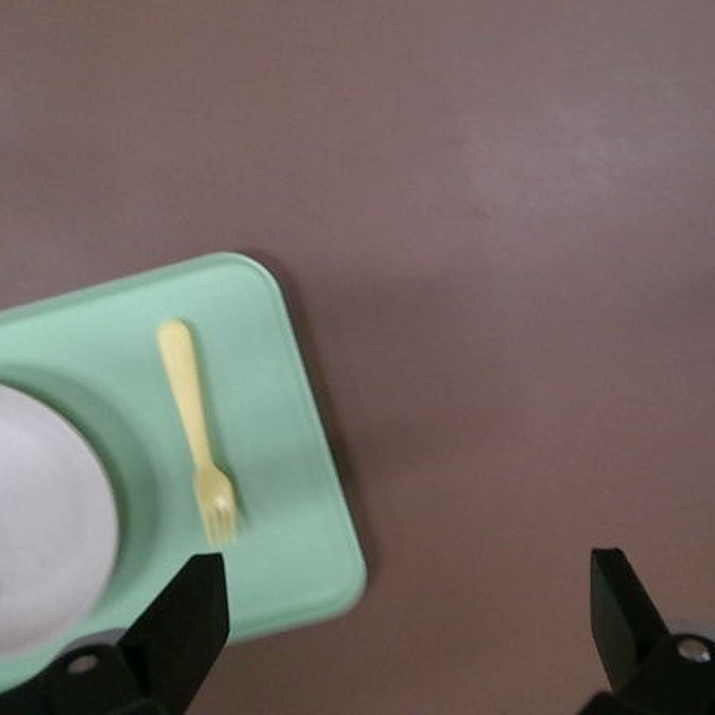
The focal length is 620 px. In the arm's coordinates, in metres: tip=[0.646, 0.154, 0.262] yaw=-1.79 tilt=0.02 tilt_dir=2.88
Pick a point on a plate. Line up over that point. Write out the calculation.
Plate: pixel (23, 507)
Spot straight below the gripper: (430, 369)
Offset right in the image ≈ -0.285 m
Offset up in the image ≈ -0.091 m
Image right, in the arm's axes = (cos(yaw), sin(yaw)) = (cos(-1.79), sin(-1.79)) = (-0.217, -0.976)
Image up, in the arm's axes = (-sin(yaw), cos(yaw)) = (0.976, -0.217)
Move = offset right × image right + offset up × image up = -0.285 × (-0.217, -0.976) + (-0.091) × (0.976, -0.217) = (-0.027, 0.298) m
Target = tip + move = (0.646, 0.154) + (-0.027, 0.298) = (0.619, 0.452) m
Length of the move = √((-0.027)² + 0.298²) = 0.299 m
Lined up to begin with (within 0.02 m)? 0.299 ≥ 0.02, so no
